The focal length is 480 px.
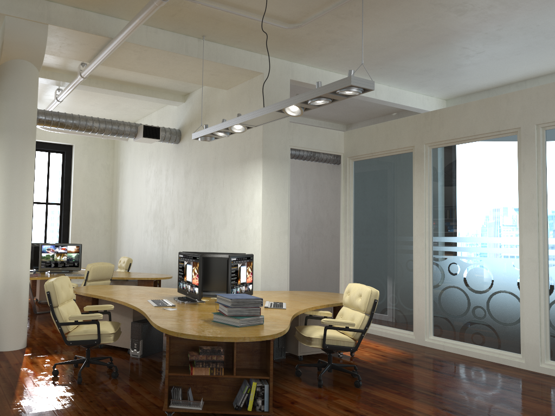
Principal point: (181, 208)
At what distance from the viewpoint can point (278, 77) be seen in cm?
785

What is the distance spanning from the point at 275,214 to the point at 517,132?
3.36 meters

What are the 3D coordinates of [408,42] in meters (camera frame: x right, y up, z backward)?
(3.36, 2.45, -7.11)

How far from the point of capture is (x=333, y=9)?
6046 millimetres

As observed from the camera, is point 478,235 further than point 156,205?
No

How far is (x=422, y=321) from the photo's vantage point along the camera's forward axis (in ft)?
22.9

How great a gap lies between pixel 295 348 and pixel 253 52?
4540mm

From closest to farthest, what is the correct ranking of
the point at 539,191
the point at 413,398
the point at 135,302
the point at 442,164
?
the point at 413,398 < the point at 135,302 < the point at 539,191 < the point at 442,164

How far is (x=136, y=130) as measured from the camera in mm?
9662

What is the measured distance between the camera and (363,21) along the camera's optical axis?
6463 mm

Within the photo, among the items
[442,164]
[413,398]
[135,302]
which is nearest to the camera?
[413,398]

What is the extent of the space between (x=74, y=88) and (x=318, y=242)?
779 centimetres

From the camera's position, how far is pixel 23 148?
6.18m

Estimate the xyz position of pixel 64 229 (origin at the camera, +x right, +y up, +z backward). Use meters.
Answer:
(-3.22, -0.60, -13.22)

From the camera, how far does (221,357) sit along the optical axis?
3.85 metres

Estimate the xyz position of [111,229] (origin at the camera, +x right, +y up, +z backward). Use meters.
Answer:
(-1.97, -0.62, -13.62)

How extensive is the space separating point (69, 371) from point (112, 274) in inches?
122

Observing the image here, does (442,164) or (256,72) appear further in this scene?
(256,72)

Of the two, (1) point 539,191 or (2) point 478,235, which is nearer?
(1) point 539,191

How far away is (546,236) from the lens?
569cm

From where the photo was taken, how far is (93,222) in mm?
13419

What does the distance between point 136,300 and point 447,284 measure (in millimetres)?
4441

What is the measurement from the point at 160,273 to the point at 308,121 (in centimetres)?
513
